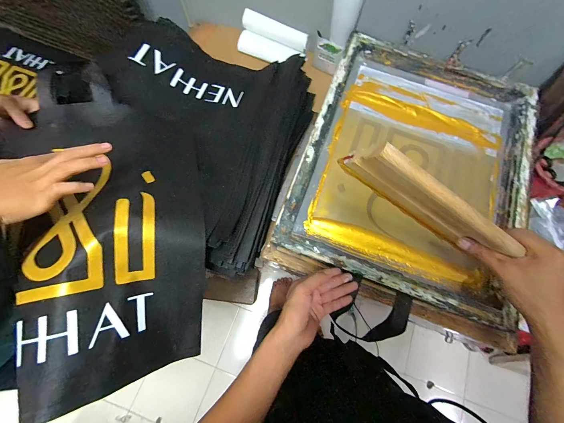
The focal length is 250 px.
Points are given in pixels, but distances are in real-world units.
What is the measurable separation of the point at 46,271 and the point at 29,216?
0.092 metres

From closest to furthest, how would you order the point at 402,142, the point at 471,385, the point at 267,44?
1. the point at 402,142
2. the point at 267,44
3. the point at 471,385

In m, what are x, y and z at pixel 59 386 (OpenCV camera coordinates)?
(-0.289, 0.228, 0.320)

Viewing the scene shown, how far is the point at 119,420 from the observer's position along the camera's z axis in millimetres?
1161

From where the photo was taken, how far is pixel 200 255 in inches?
17.38

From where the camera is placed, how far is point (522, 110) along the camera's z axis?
1.848 feet

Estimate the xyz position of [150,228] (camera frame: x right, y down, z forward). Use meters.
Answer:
(-0.217, 0.028, 0.408)

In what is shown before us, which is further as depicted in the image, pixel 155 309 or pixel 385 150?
pixel 155 309

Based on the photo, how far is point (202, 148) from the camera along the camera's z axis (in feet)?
1.810

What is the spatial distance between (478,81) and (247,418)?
31.87 inches

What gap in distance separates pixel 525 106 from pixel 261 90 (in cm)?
61.2

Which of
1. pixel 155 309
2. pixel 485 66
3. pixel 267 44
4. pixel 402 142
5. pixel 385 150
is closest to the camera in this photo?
pixel 385 150

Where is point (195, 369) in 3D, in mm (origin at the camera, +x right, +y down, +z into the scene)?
(-439, 806, 1254)

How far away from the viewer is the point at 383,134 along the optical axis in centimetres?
57.1

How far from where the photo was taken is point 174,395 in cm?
121.7

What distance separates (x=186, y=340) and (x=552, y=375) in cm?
52.1

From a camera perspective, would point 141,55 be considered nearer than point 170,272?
No

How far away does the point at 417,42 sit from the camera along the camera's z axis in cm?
72.4

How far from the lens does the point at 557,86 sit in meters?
0.657

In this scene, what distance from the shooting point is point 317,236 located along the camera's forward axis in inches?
19.68

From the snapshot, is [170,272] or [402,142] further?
[402,142]

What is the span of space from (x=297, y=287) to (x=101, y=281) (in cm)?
29.7

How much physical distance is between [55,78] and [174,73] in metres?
0.243
